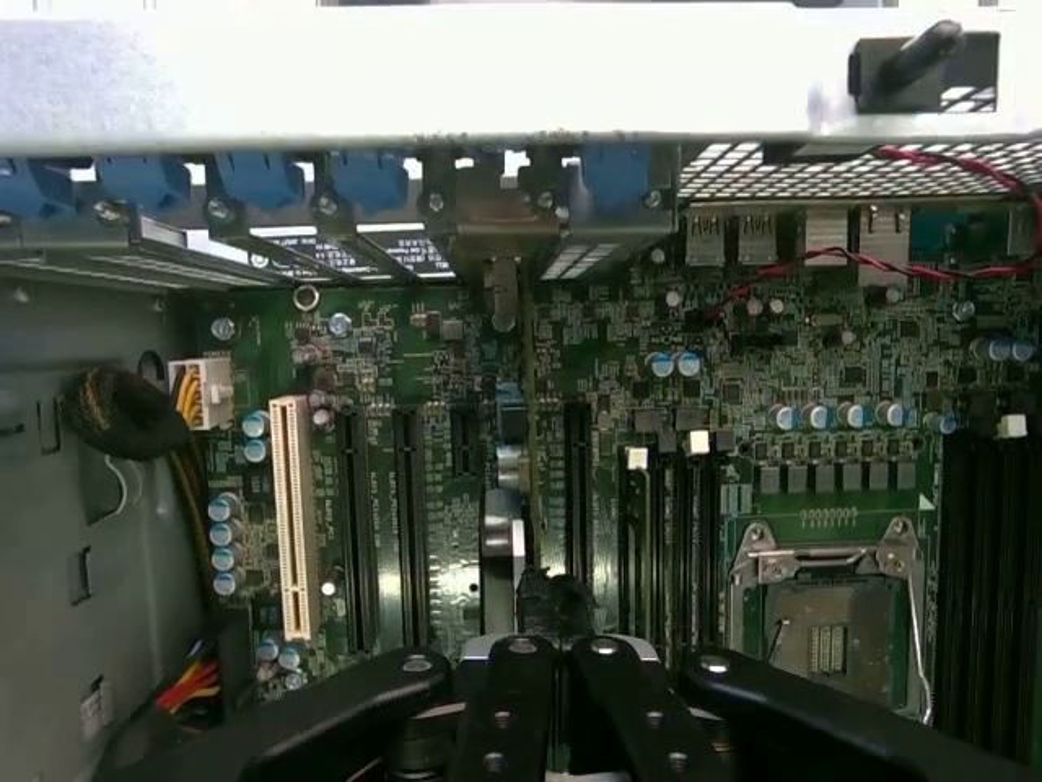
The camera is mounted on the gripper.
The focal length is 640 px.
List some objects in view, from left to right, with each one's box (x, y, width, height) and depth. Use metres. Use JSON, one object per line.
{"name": "black cable bundle", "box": [63, 367, 127, 94], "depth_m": 0.172}
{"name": "blue plastic clip", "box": [94, 156, 96, 56], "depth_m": 0.107}
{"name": "white power connector", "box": [168, 357, 66, 75], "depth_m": 0.212}
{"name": "green computer motherboard", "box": [190, 244, 849, 474], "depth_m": 0.234}
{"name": "blue cylindrical capacitor", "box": [207, 492, 34, 29], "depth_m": 0.226}
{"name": "blue plastic clip", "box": [215, 152, 89, 60], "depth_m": 0.107}
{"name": "blue cylindrical capacitor", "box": [243, 440, 26, 24], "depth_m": 0.225}
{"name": "white PCI slot", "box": [269, 396, 50, 244], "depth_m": 0.223}
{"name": "blue plastic clip", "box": [331, 152, 78, 63], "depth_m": 0.109}
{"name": "black expansion slot", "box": [335, 409, 44, 244], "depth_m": 0.235}
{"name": "black memory slot", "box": [392, 407, 38, 240], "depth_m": 0.235}
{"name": "black memory slot", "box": [449, 406, 35, 71], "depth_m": 0.233}
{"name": "black memory slot", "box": [563, 402, 30, 186], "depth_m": 0.232}
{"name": "blue plastic clip", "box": [580, 143, 71, 70], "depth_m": 0.110}
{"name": "black memory slot", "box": [671, 453, 26, 207], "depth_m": 0.240}
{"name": "black memory slot", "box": [695, 458, 26, 187], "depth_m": 0.236}
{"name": "black expansion slot", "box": [935, 432, 107, 330], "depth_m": 0.244}

